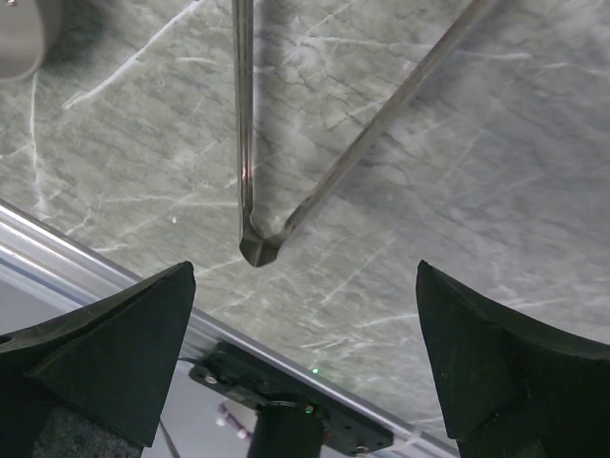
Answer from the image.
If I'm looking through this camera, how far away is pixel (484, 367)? 87 mm
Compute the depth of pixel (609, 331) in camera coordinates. 238 mm
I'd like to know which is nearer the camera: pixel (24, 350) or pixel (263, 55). Pixel (24, 350)
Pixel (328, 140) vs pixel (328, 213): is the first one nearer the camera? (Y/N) Y
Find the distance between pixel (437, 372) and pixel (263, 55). 145 mm
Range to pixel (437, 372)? 121 mm
